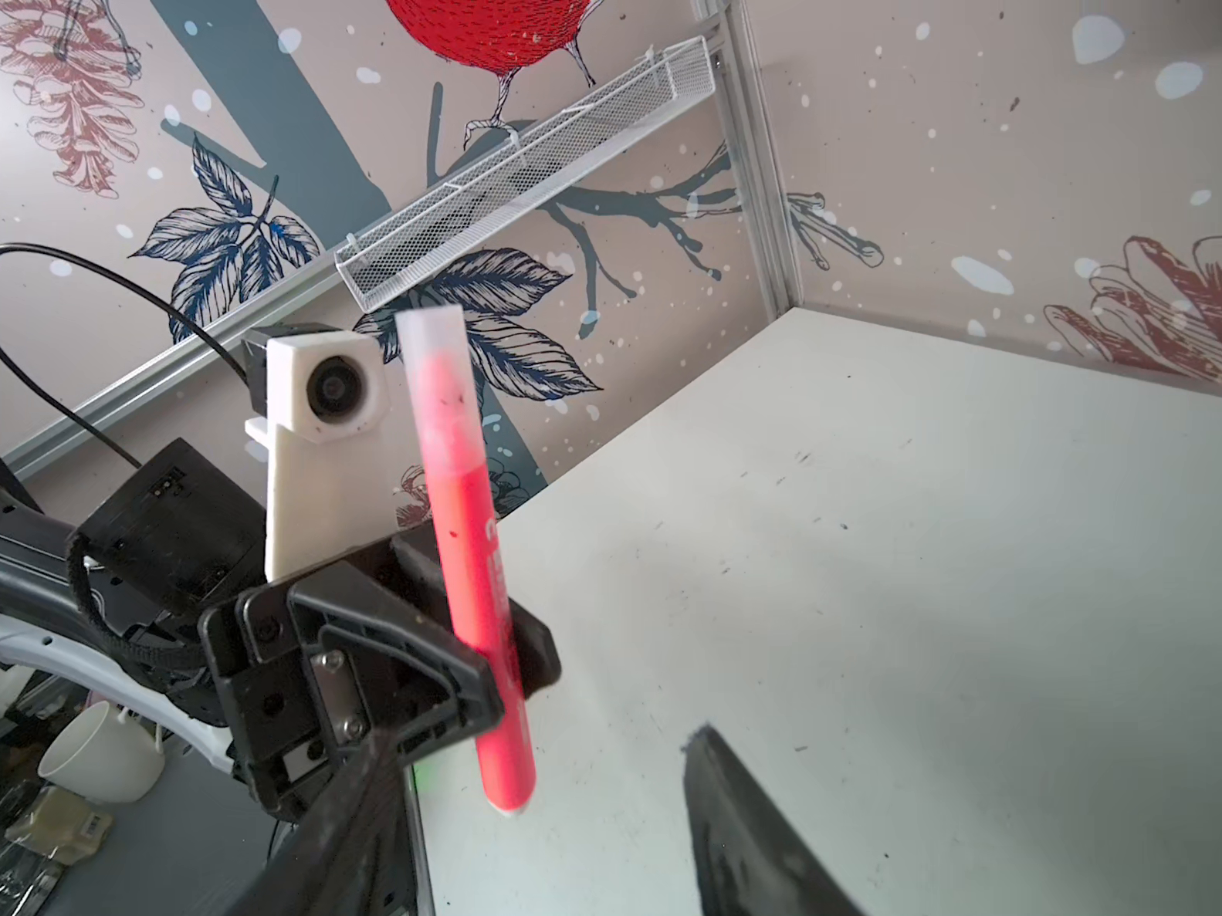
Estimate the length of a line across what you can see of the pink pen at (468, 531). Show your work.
Actual size ≈ 12.6 cm
Opposite edges: (427, 307), (520, 809)
Size in pixels = √((520 − 427)² + (809 − 307)²) = 511 px
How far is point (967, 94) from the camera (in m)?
0.483
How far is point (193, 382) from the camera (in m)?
0.592
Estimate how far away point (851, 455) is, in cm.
52.1
